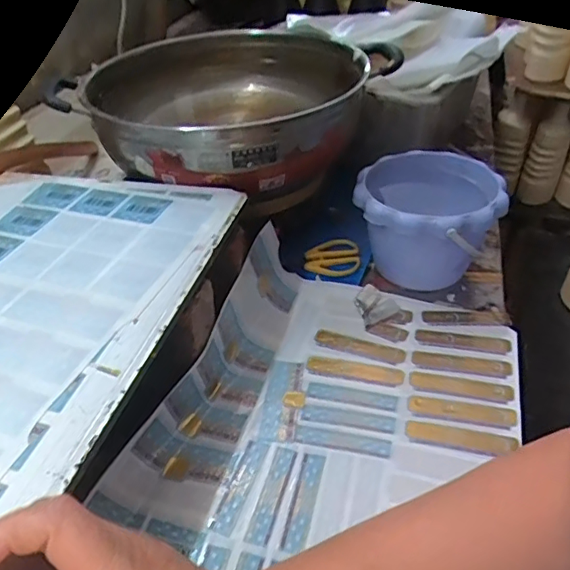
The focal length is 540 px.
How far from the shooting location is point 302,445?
463mm

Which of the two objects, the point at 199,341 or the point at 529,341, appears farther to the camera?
the point at 529,341

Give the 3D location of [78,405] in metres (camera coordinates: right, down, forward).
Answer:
(-0.135, 0.078, 0.352)

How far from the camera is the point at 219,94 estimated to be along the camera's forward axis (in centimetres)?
72.9

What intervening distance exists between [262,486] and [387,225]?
0.894 ft

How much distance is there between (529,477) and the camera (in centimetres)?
31.1

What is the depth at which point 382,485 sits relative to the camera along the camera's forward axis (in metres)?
0.435

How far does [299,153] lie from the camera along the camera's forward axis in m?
0.544

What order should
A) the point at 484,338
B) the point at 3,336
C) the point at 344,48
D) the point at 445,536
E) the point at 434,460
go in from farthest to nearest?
the point at 344,48 → the point at 484,338 → the point at 434,460 → the point at 3,336 → the point at 445,536

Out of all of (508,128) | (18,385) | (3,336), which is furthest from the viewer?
(508,128)

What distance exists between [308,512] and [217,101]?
0.539 m

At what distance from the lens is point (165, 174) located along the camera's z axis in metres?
0.547

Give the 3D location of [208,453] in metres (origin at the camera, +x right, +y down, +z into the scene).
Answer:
(-0.066, 0.144, 0.464)

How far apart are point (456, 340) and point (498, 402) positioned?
0.082 metres

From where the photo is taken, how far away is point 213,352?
492 millimetres

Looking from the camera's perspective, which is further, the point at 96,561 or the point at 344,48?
the point at 344,48

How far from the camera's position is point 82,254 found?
18.64 inches

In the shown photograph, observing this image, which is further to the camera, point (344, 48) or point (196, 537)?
point (344, 48)

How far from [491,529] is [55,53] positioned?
1.236 metres

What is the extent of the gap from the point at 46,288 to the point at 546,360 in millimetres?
770

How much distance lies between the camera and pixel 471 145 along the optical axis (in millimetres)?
923

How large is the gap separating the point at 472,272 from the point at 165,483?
411 mm

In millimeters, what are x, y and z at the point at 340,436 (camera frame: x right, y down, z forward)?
(48, 131, 469)
